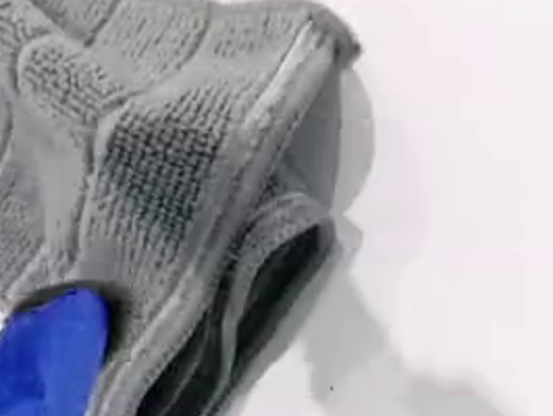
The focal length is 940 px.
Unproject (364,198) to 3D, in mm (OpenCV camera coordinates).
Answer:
(17, -2, 190)

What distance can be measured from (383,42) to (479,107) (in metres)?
0.023

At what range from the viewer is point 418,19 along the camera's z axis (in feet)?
0.603

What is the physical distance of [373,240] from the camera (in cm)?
18.9

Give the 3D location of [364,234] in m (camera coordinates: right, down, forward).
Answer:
(0.017, 0.005, 0.191)

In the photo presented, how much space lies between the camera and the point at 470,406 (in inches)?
7.08

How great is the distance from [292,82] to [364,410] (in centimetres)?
6.9

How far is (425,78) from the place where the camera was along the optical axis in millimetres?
184

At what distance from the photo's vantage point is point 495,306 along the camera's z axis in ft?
0.583

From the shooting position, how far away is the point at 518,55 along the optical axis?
0.175m

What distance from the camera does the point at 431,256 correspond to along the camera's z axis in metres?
0.184

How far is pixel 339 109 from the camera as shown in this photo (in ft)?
0.632

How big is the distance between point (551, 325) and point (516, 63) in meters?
0.047

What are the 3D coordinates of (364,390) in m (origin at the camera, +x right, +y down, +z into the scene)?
(0.017, 0.036, 0.191)

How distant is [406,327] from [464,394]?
0.016m

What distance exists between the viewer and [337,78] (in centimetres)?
19.3
